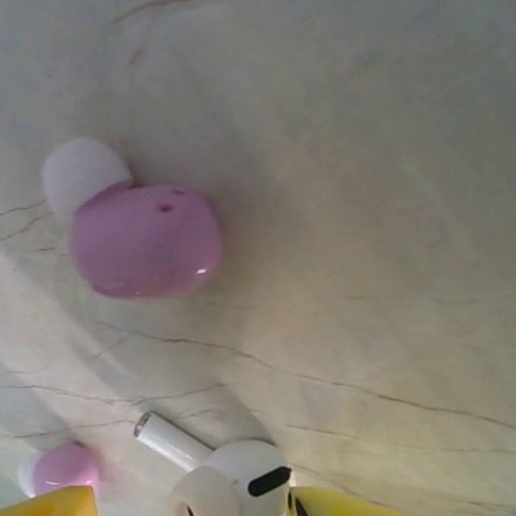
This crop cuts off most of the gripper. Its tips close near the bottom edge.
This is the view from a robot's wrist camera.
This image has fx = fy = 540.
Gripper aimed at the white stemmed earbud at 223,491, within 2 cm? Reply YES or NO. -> YES
